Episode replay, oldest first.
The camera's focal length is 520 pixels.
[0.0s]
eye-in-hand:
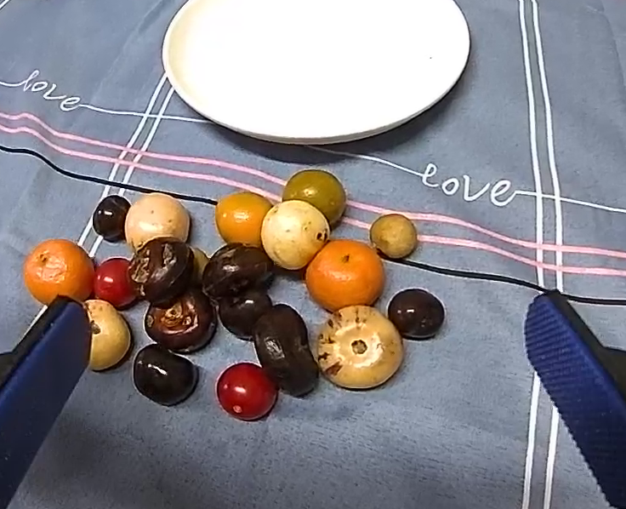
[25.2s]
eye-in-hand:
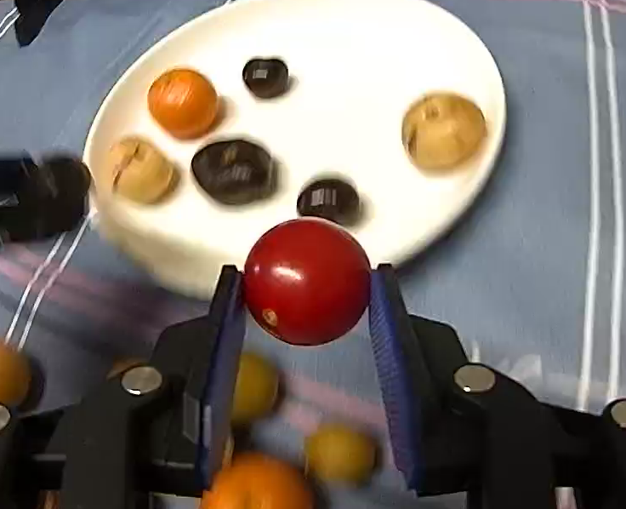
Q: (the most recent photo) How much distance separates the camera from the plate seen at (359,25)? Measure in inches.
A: 13.5 inches.
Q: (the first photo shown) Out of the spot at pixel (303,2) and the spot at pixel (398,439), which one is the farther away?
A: The spot at pixel (303,2).
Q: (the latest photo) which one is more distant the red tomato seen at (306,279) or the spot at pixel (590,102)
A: The spot at pixel (590,102).
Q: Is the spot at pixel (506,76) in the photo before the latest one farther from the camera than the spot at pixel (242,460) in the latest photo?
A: Yes.
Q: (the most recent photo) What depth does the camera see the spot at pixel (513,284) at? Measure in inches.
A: 9.4 inches.
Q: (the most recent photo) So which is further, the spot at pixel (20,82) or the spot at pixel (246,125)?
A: The spot at pixel (20,82).
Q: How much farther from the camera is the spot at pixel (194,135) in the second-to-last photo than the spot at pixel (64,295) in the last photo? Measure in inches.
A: 4.0 inches.
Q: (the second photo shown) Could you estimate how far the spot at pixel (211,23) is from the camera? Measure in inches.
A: 14.2 inches.
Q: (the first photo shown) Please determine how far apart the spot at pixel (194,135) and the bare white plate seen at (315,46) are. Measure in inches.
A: 5.4 inches.
